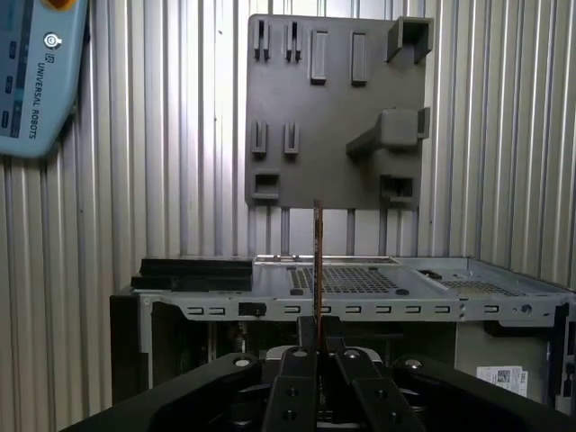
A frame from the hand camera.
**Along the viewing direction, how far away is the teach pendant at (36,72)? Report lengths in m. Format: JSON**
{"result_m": 0.364}

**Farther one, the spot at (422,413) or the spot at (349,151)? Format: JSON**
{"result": "spot at (349,151)"}

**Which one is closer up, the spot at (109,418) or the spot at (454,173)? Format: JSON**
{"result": "spot at (109,418)"}

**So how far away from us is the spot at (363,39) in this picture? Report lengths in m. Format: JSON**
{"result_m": 0.395}

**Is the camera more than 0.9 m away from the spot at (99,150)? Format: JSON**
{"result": false}

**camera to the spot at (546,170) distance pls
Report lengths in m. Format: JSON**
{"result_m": 0.429}

